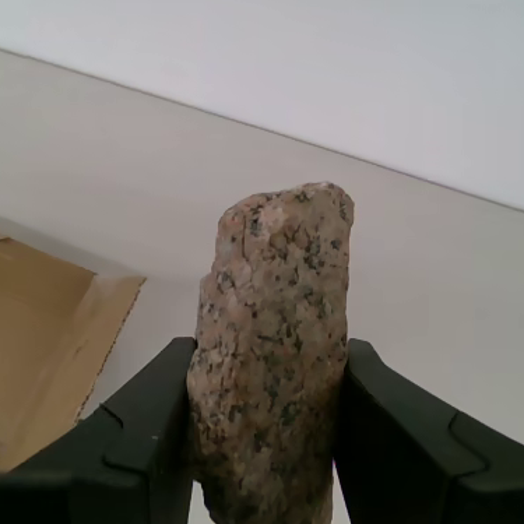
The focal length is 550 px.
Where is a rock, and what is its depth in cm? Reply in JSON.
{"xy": [271, 330], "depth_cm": 8.1}
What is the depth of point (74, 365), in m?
0.36
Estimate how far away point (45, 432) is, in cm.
32.7
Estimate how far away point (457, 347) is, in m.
0.55
